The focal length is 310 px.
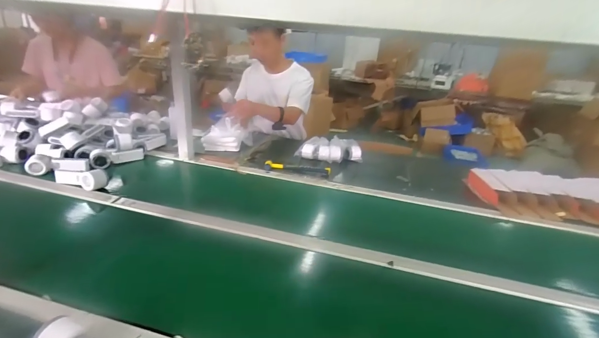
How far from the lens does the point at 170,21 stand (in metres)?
0.983

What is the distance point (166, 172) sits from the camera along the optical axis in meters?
1.230

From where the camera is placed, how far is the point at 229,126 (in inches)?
53.73

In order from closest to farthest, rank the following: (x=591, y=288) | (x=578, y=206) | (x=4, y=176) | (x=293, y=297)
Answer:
(x=293, y=297) < (x=4, y=176) < (x=578, y=206) < (x=591, y=288)

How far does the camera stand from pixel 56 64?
1.629 meters

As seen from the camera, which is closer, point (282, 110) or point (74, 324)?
point (74, 324)

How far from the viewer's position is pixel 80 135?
112.6 centimetres

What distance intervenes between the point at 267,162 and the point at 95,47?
3.958 feet

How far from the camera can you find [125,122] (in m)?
1.260

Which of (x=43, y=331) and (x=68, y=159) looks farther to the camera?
(x=68, y=159)

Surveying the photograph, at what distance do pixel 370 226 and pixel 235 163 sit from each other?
54.6 cm

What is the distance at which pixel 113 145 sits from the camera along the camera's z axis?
118.0 cm

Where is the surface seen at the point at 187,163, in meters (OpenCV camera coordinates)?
(-0.419, -0.021, 1.161)

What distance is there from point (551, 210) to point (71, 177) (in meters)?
1.513

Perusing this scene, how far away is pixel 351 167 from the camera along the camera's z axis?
1311 millimetres

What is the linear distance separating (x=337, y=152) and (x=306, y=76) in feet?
1.776

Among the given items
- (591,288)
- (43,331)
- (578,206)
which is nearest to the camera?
(43,331)

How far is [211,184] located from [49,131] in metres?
0.577

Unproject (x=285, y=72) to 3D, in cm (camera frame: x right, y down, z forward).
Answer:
(-7.2, -48.9, 158.0)

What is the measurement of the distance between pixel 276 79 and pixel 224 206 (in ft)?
2.419

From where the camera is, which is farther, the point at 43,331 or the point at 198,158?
the point at 198,158

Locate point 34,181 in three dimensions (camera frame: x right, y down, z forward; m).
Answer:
(-0.769, 0.036, 0.901)

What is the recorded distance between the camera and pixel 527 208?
1030 mm
